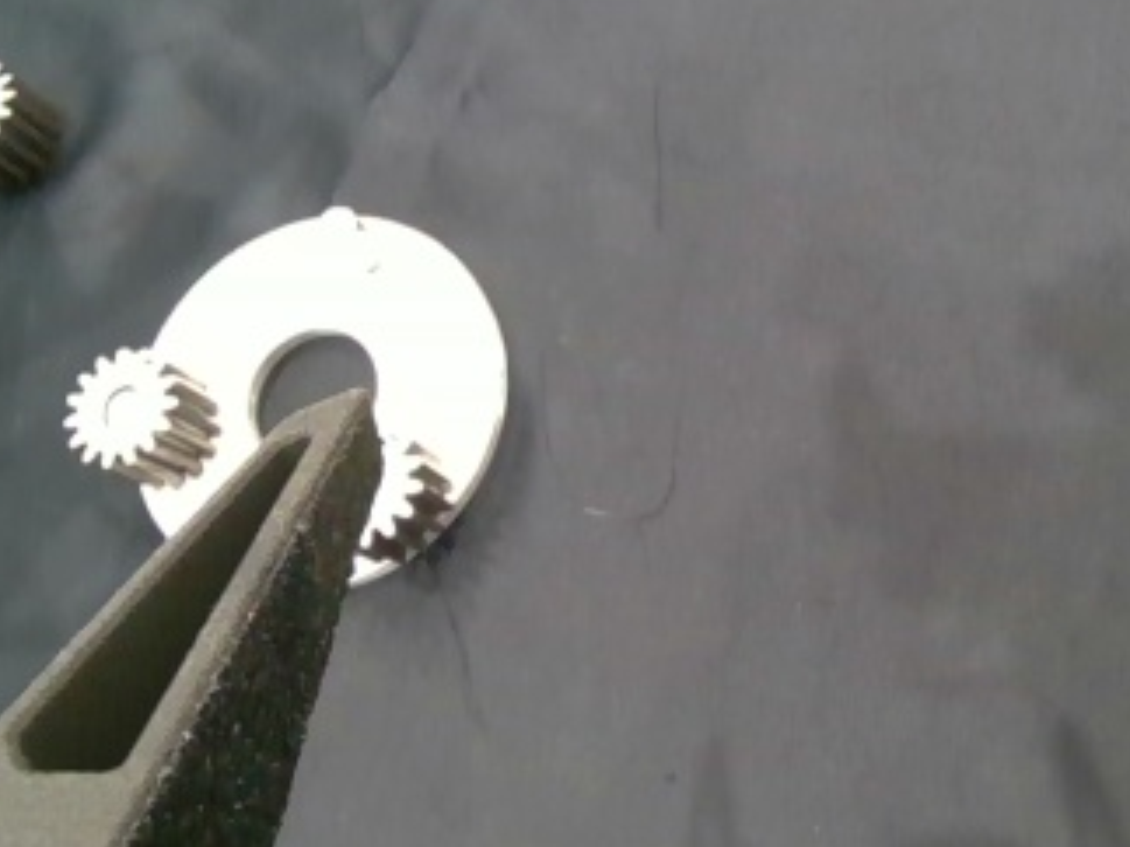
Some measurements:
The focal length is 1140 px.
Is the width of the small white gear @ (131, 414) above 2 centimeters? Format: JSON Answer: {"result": true}
